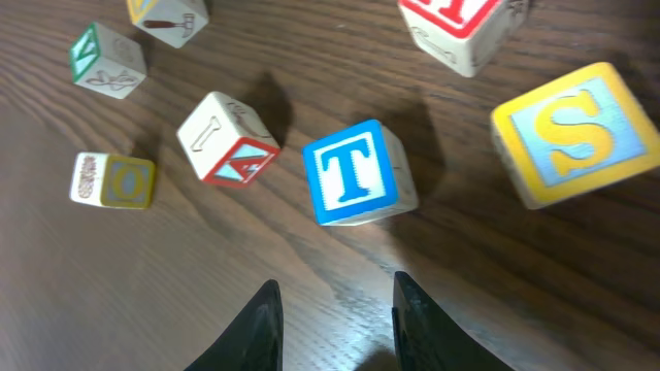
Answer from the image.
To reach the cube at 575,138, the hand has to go right.
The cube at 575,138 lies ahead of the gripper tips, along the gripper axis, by 11 mm.
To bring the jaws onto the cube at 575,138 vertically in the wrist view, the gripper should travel 46 mm up.
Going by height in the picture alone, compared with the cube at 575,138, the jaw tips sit lower.
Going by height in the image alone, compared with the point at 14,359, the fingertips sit higher.
